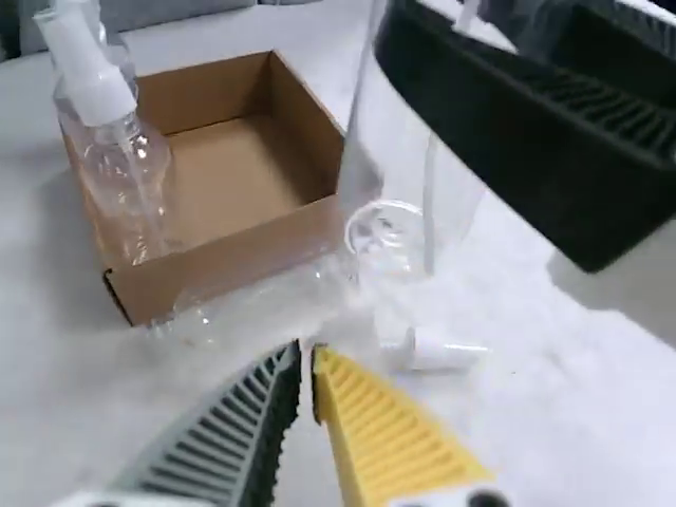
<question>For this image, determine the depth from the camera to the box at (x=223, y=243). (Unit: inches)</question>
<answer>9.8 inches</answer>
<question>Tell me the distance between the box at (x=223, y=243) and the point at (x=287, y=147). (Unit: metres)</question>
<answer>0.127 metres</answer>
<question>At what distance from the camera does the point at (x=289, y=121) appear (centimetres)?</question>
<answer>34.7 centimetres</answer>
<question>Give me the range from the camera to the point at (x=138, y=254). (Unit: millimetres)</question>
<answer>272 millimetres</answer>
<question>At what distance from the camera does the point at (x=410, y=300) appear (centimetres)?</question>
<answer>27.4 centimetres</answer>
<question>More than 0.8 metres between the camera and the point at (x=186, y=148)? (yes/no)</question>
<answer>no</answer>
